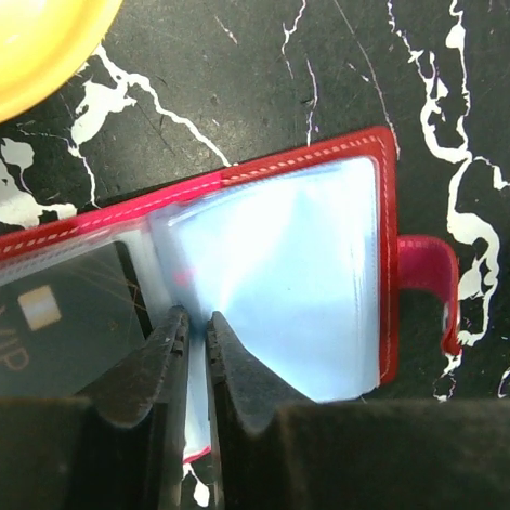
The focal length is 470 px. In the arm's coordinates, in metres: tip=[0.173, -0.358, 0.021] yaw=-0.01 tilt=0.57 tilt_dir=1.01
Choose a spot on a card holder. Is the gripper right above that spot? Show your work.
Card holder: at (260, 243)
Going straight down, the gripper lands at: (190, 311)
Offset right in the image ≈ 0.020 m
Offset up in the image ≈ 0.025 m
Image right, in the arm's axes = (cos(yaw), sin(yaw)) = (cos(-0.01), sin(-0.01)) = (1.000, -0.010)
Image up, in the arm's axes = (-sin(yaw), cos(yaw)) = (0.010, 1.000)
Move = offset right × image right + offset up × image up = 0.020 × (1.000, -0.010) + 0.025 × (0.010, 1.000) = (0.020, 0.025) m
New position = tip + move = (0.173, -0.358) + (0.020, 0.025) = (0.193, -0.333) m
Length of the move = √(0.020² + 0.025²) = 0.032 m
Lined up (within 0.02 m)? 0.032 ≥ 0.02, so no
